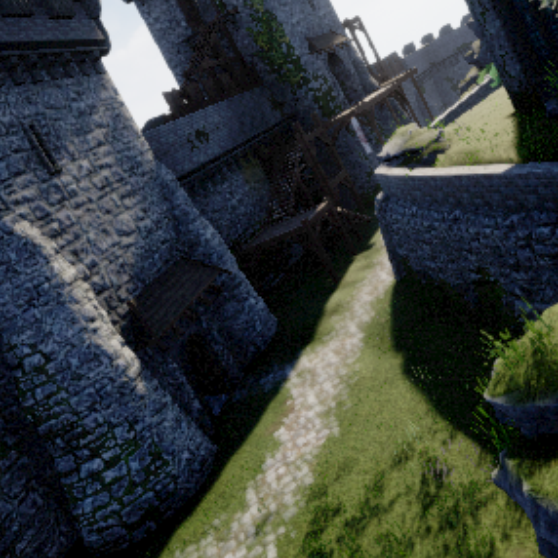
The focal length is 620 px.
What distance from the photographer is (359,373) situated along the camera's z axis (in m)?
20.5

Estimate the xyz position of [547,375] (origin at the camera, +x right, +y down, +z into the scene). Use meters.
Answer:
(3.87, 1.33, 8.96)

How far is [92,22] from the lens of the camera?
24648mm

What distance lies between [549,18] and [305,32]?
1108 inches

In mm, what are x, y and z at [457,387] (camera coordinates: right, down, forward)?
(4724, 2704, 16603)

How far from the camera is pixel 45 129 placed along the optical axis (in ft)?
68.0

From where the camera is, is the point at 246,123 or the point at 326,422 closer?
the point at 326,422

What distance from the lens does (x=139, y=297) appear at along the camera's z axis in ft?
71.4

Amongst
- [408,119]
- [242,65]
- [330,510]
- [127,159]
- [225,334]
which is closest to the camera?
[330,510]

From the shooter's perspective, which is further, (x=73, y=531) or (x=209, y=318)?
(x=209, y=318)

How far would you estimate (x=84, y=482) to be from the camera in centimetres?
1906

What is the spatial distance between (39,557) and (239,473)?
592cm

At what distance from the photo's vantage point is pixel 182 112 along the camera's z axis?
33.2m

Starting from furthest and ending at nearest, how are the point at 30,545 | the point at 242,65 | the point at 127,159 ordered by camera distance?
the point at 242,65 → the point at 127,159 → the point at 30,545

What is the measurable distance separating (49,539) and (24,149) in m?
11.4

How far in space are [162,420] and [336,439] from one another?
17.1 ft

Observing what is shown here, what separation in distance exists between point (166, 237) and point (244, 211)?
32.9ft

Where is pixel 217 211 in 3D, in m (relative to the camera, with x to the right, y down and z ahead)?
(-3.03, -3.66, 32.37)

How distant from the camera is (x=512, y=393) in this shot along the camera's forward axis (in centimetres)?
949

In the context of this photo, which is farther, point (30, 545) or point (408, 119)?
point (408, 119)

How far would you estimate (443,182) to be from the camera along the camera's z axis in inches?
678

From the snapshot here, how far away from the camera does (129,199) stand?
23545 millimetres

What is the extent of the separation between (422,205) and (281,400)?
26.4ft
